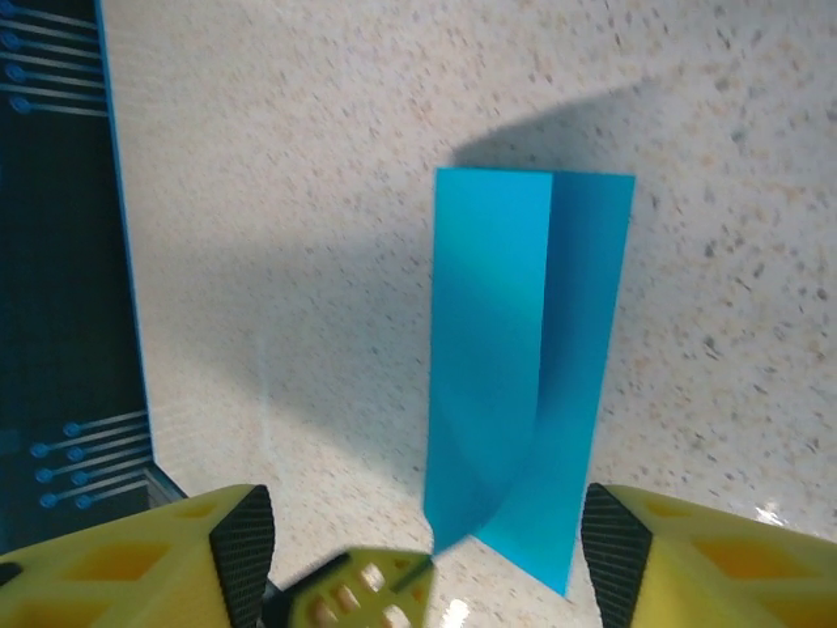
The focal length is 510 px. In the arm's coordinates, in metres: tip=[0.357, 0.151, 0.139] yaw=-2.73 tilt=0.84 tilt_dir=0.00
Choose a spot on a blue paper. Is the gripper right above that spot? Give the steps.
Blue paper: pixel (521, 483)
Where the gripper would land: (689, 374)
Error right in the picture ≈ -0.072 m
Error up in the picture ≈ -0.068 m
Picture right, in the arm's axes = (cos(yaw), sin(yaw)) = (cos(-2.73), sin(-2.73)) = (-0.916, -0.400)
Picture up, in the arm's axes = (-sin(yaw), cos(yaw)) = (0.400, -0.916)
Move = error right × picture right + error up × picture up = -0.072 × (-0.916, -0.400) + (-0.068) × (0.400, -0.916) = (0.039, 0.091) m
Target = tip + move = (0.357, 0.151) + (0.039, 0.091) = (0.396, 0.242) m
Distance to move = √(0.039² + 0.091²) = 0.099 m
Lined up (within 0.02 m)? 0.099 ≥ 0.02, so no
